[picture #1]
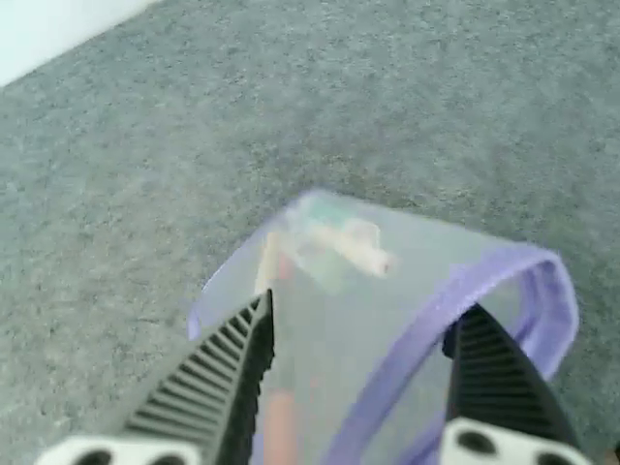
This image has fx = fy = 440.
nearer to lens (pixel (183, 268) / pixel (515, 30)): pixel (183, 268)
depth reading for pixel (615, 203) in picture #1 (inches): 12.9
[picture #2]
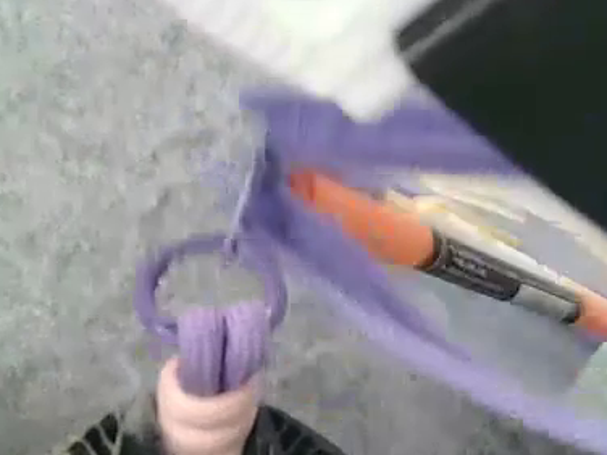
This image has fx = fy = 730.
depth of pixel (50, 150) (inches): 12.9
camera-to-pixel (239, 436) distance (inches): 4.5
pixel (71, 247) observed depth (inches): 11.7
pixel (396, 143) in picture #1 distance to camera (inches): 13.8
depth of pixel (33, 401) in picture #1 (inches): 11.0
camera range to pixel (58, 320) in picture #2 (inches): 10.9
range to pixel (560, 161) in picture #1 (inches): 13.5
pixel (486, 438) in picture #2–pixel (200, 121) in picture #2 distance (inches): 7.5
